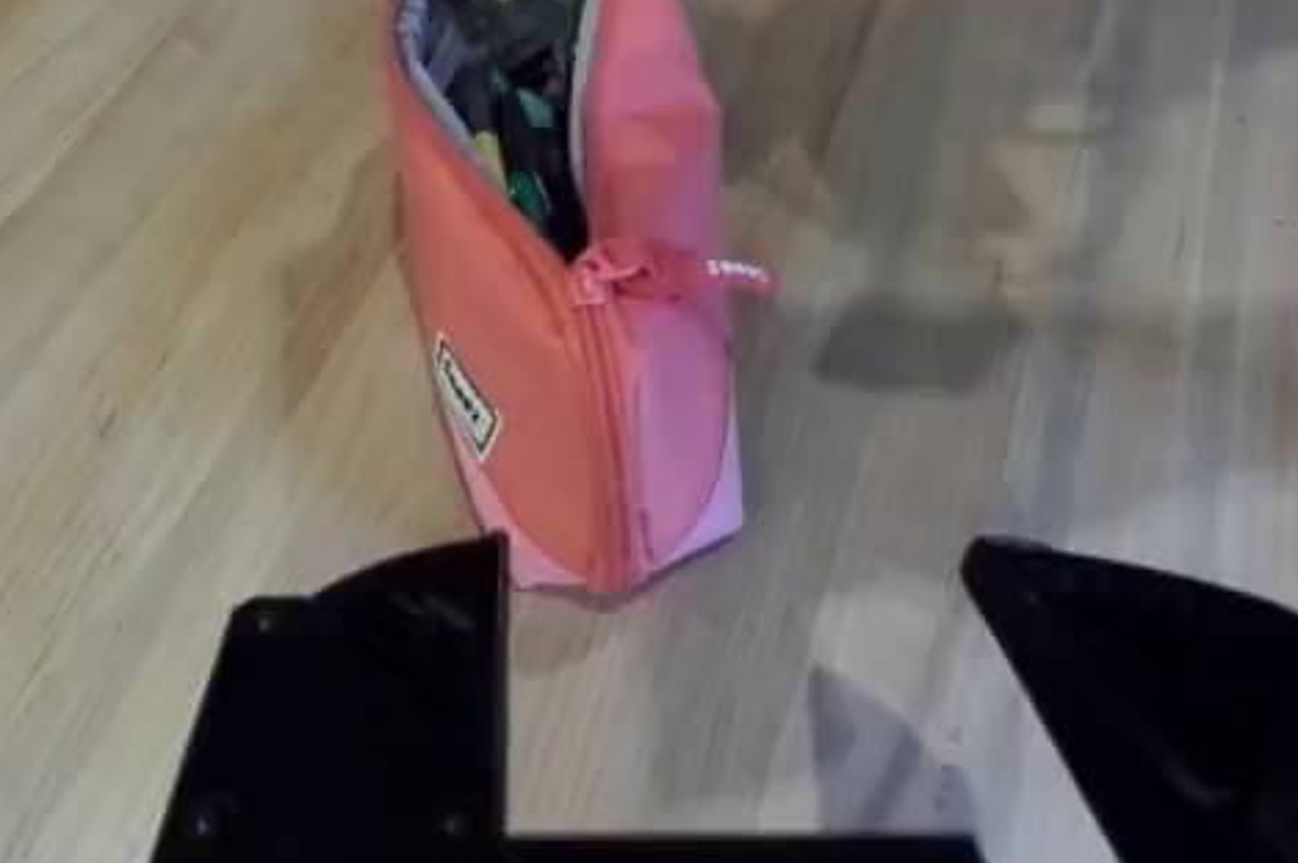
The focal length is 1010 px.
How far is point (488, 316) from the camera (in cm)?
27.1
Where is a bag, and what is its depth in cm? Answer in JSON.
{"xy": [577, 360], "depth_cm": 25.0}
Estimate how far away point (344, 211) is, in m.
0.383
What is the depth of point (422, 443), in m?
0.337
